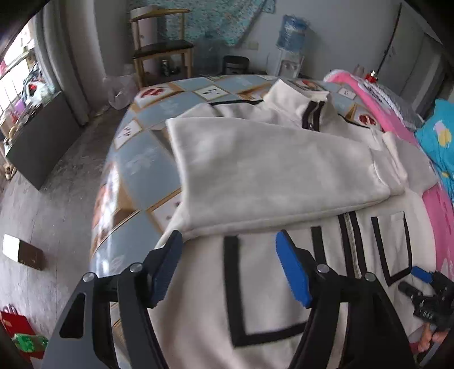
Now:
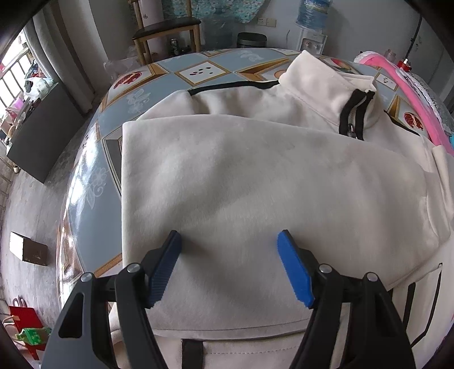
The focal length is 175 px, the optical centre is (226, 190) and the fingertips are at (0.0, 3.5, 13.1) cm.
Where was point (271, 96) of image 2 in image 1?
[259, 108]
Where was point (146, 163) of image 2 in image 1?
[193, 139]
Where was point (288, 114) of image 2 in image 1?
[270, 119]
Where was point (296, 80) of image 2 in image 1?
[274, 98]
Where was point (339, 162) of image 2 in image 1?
[303, 143]
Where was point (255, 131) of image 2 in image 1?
[254, 126]
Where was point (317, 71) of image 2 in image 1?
[287, 92]
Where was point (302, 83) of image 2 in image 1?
[278, 100]
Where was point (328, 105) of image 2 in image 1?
[294, 112]
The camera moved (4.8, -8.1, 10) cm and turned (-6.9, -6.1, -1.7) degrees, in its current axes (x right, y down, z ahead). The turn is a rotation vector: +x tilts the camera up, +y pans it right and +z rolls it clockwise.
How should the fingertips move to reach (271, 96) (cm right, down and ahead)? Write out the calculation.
In image 1: (259, 108)
Lens distortion: large, but it has little effect on this depth
With the camera's turn undone = (259, 108) rotated by (6.9, 6.1, 1.7) degrees = (285, 79)
Disparity in y = 79 − 96 = -17 px
Pixels from centre = 79 − 190 = -111 px
Depth = (focal length × move down − pixels from centre × move ahead) ÷ disparity = (175 × (-8.1) − (-111) × 10) ÷ (-17) = (-1417.5 − (-1110)) ÷ (-17) = -307.5 ÷ (-17) = 18.1 cm
Right of the camera ≈ 5.4 cm
Down from the camera ≈ -11.2 cm
Offset = (right, down, depth) − fingertips = (5.4, -11.2, 18.1) − (0.0, 3.5, 13.1) = (5.4, -14.7, 5.0) cm
Would the fingertips close on that exact spot? no
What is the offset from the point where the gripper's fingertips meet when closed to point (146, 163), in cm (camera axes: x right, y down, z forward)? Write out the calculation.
In image 1: (193, 139)
Lens distortion: small
With the camera's turn undone = (193, 139) rotated by (6.9, 6.1, 1.7) degrees = (213, 115)
Disparity in x = 213 − 146 = 67 px
Pixels from centre = 213 − 226 = -13 px
Depth = (focal length × move right − pixels from centre × move ahead) ÷ disparity = (175 × 4.8 − (-13) × 10) ÷ 67 = (840 − (-130)) ÷ 67 = 970 ÷ 67 = 14.5 cm
Right of the camera ≈ -7.2 cm
Down from the camera ≈ -2.4 cm
Offset = (right, down, depth) − fingertips = (-7.2, -2.4, 14.5) − (0.0, 3.5, 13.1) = (-7.2, -5.9, 1.4) cm
Would the fingertips close on that exact spot? no
